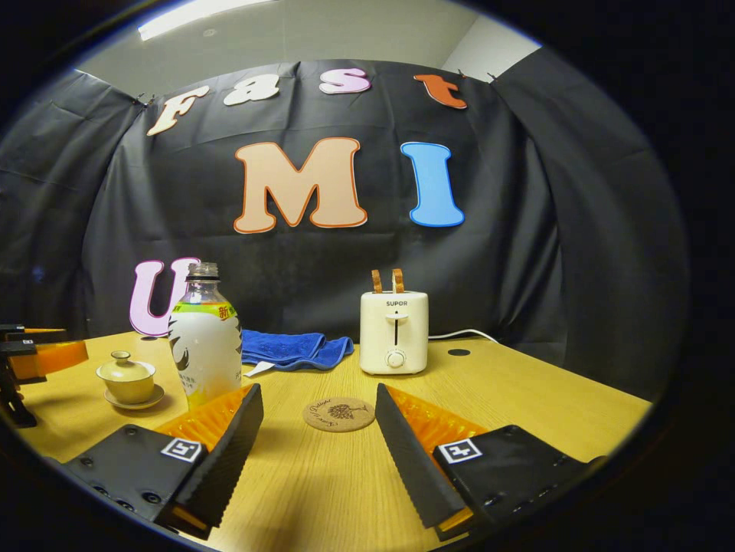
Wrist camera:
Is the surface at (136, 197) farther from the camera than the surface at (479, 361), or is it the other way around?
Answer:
the surface at (136, 197)
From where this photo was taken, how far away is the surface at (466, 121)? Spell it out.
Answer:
thirty-two inches
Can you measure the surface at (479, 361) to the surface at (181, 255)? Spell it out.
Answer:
thirty-eight inches
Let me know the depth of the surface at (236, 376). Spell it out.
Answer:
seven inches
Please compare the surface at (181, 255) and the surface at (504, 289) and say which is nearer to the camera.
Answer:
the surface at (181, 255)
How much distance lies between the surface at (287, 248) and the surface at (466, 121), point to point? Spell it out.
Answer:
thirty-eight inches
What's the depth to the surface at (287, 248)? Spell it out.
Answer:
twenty-seven inches
